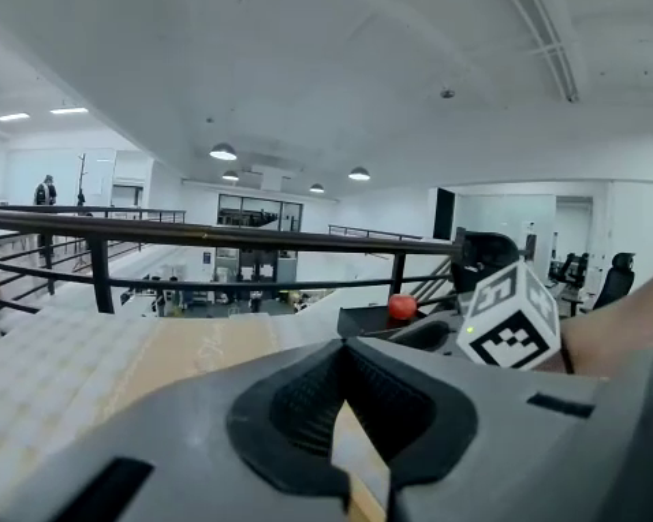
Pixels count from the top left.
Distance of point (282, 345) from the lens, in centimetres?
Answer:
52.0
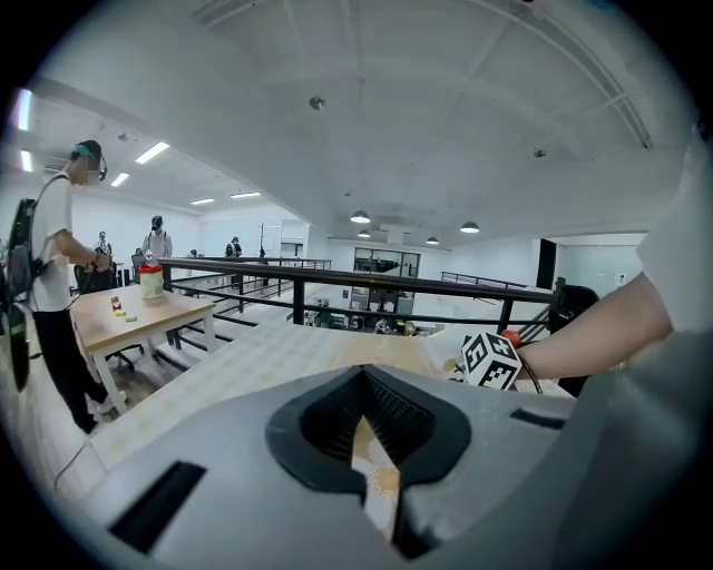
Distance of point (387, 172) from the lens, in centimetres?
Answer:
361.3
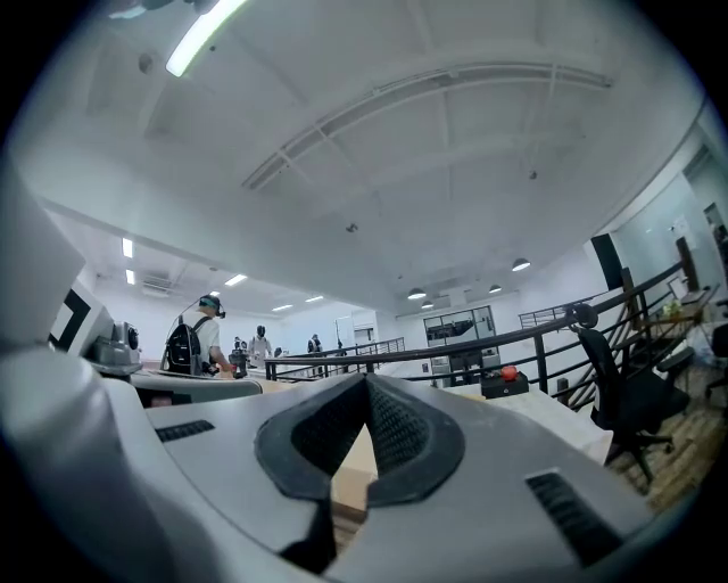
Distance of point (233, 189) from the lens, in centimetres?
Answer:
188.0
